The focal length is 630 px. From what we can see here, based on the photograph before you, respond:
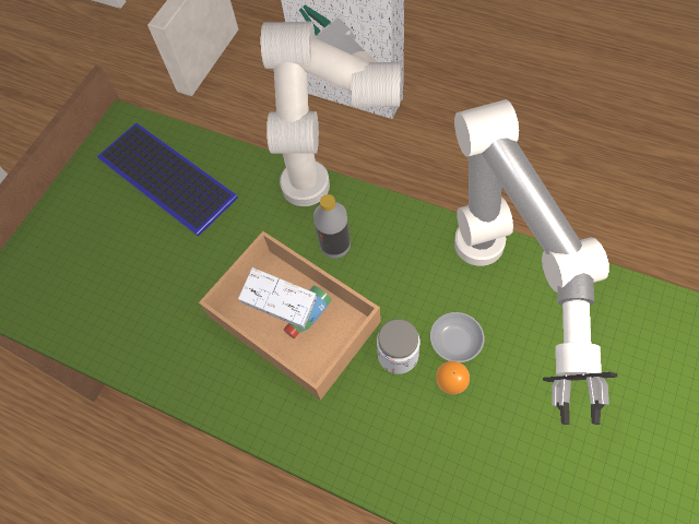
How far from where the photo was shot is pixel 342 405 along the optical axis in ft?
3.970

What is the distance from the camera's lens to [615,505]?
110.0 cm

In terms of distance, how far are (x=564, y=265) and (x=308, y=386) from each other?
20.12 inches

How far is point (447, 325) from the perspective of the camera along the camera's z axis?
4.141 feet

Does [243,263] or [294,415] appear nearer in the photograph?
[294,415]

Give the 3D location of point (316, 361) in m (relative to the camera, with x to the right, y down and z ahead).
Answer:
(-0.066, 0.199, 1.251)

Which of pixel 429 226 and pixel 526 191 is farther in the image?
pixel 429 226

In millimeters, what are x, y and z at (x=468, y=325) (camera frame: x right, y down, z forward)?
(235, 127, 1256)

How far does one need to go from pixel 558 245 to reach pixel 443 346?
0.987ft

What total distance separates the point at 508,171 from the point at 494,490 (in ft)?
1.844

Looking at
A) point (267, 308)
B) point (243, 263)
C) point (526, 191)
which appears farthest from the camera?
point (243, 263)

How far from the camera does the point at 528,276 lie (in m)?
1.308

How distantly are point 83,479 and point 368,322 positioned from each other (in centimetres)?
122.3

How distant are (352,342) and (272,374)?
18.4cm

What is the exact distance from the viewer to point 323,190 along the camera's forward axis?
1.403 m

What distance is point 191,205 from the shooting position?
56.10 inches

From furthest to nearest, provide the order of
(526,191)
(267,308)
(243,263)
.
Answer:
1. (243,263)
2. (267,308)
3. (526,191)

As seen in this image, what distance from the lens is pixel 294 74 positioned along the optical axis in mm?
1200

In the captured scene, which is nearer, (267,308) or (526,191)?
(526,191)

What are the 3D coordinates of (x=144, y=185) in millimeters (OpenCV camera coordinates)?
(-479, -180, 1461)

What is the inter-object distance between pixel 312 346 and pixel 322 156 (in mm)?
1265

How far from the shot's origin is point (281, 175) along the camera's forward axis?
1.428m

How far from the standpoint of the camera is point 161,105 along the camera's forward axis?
257.0 centimetres
